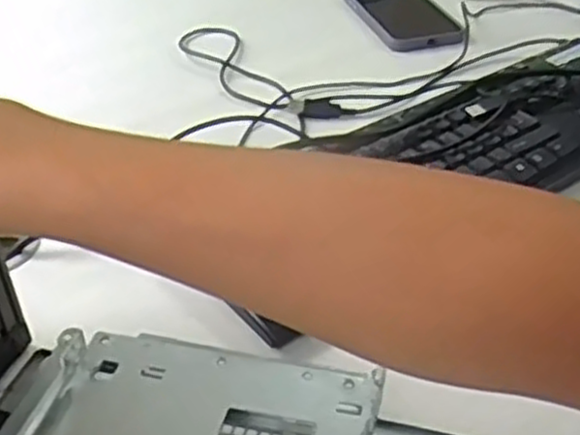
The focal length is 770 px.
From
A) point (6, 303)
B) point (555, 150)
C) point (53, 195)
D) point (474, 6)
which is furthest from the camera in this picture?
point (474, 6)

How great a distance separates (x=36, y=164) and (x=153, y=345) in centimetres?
15.8

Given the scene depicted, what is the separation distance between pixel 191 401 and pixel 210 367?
0.02 meters

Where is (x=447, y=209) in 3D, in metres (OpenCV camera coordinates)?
(0.051, -0.002, 0.245)

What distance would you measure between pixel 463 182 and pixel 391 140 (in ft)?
1.03

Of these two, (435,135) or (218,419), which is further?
(435,135)

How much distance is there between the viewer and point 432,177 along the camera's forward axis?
258mm

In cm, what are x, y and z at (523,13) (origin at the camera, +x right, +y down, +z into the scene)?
(25.4, -22.2, 83.1)

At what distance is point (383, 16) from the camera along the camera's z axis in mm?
799

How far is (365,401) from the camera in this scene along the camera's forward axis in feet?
1.13

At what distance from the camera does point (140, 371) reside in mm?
364

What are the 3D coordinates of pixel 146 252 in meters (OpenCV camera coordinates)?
(-0.047, 0.011, 0.254)

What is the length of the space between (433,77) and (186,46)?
24.2 centimetres

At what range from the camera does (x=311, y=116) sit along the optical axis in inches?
25.72

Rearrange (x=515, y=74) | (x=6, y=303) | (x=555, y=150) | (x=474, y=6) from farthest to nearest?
(x=474, y=6), (x=515, y=74), (x=555, y=150), (x=6, y=303)

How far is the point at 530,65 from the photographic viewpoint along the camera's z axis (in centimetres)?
66.8

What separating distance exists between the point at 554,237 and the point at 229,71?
51.5 cm

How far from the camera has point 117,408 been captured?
34.8 centimetres

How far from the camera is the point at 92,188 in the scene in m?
0.24

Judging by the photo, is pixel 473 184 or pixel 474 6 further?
pixel 474 6

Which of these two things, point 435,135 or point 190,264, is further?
point 435,135

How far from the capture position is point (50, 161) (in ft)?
0.79
